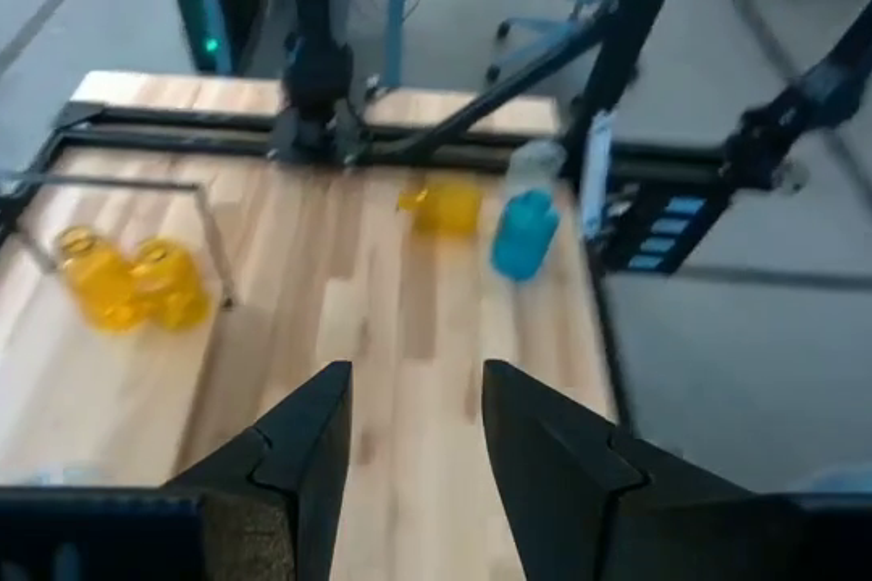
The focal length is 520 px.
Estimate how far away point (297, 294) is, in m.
0.617
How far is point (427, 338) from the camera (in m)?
0.588
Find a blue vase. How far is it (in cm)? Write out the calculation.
Position in the image: (528, 220)
Endpoints: (506, 275), (542, 192)
Span in the image = sqrt((542 - 506)^2 + (275 - 192)^2) = 90 px
True span ≈ 10.9 cm
Depth = focal length * true span / span in the image = 520 * 10.9 / 90 = 63.0 cm
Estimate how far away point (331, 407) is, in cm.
8.1
